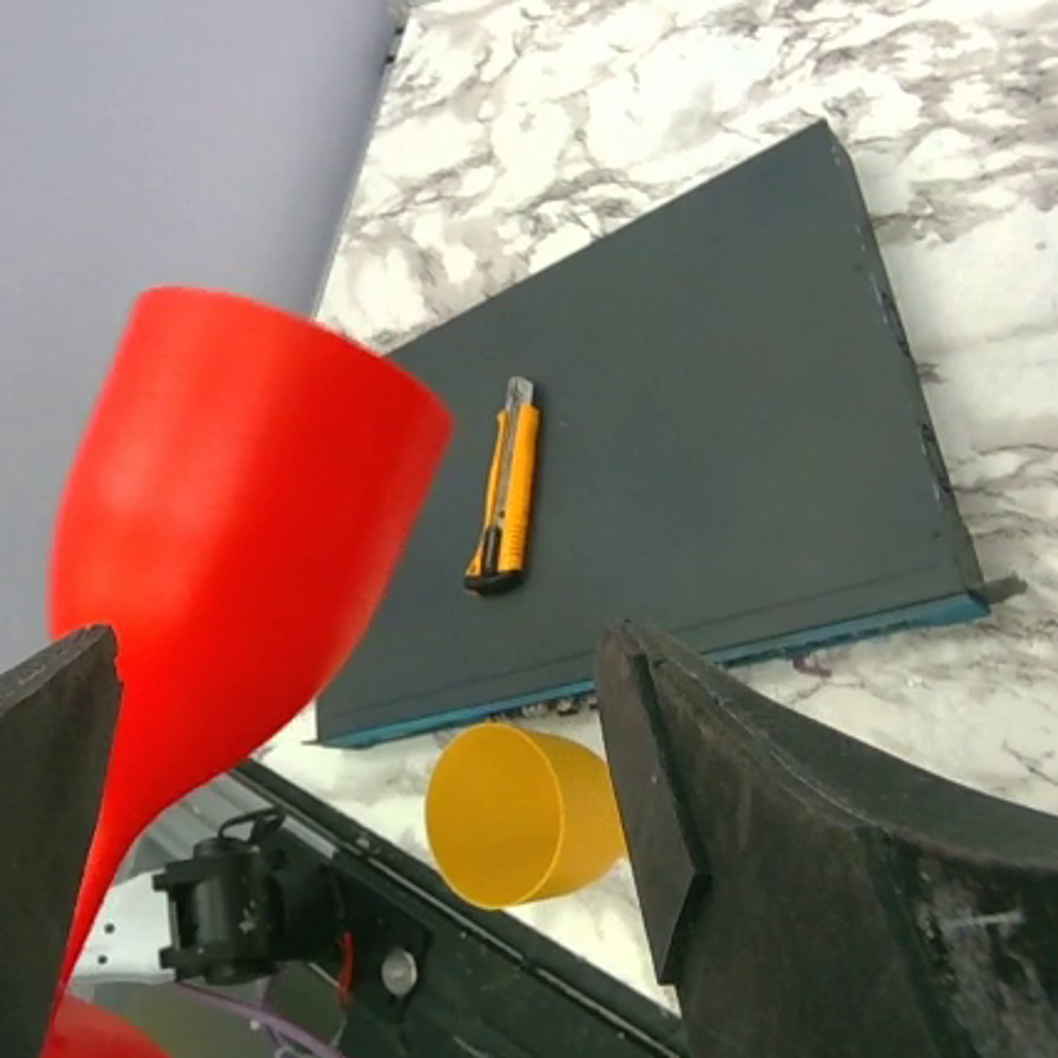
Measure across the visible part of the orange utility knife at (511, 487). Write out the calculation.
Actual size ≈ 13.9 cm
Edges: (492, 590), (532, 383)
Size in pixels = √((532 − 492)² + (590 − 383)²) = 211 px
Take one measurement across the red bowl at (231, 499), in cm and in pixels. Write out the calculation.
Actual size ≈ 6.3 cm
Edges: (51, 583), (321, 689)
Size in pixels = √((321 − 51)² + (689 − 583)²) = 290 px
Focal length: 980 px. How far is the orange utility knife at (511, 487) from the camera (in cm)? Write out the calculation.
Distance from the camera = focal length × actual size ÷ size in pixels = 980 × 13.9 ÷ 211 = 64.6 cm
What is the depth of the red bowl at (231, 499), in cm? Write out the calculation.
Distance from the camera = focal length × actual size ÷ size in pixels = 980 × 6.3 ÷ 290 = 21.3 cm
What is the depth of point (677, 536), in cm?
55.8
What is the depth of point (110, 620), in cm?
20.0
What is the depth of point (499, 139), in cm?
79.9
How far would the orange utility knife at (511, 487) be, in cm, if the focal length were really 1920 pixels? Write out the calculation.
Distance from the camera = focal length × actual size ÷ size in pixels = 1920 × 13.9 ÷ 211 = 126.5 cm
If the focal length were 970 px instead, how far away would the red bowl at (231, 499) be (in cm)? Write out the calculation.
Distance from the camera = focal length × actual size ÷ size in pixels = 970 × 6.3 ÷ 290 = 21.1 cm
